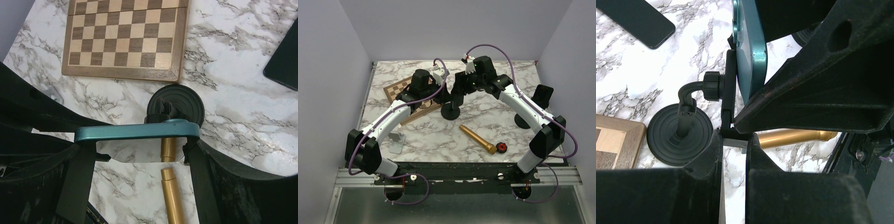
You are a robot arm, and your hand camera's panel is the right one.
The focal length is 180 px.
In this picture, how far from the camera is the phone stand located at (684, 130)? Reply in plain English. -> In camera coordinates, the phone stand located at (684, 130) has a depth of 0.281 metres.
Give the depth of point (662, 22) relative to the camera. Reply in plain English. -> Point (662, 22) is at a depth of 0.357 metres.
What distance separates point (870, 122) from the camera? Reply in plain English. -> The camera is separated from point (870, 122) by 0.095 metres.
